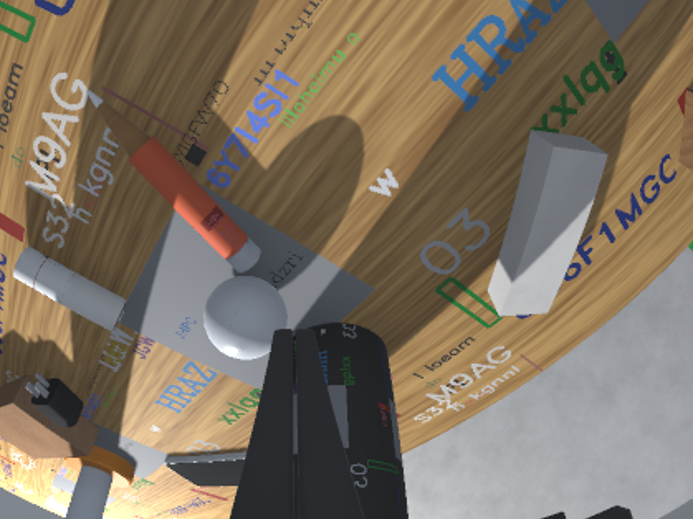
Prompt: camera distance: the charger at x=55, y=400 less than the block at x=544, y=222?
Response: no

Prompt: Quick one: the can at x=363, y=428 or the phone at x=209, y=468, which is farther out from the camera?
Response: the phone

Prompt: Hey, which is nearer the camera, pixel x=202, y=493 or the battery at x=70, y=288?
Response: the battery at x=70, y=288

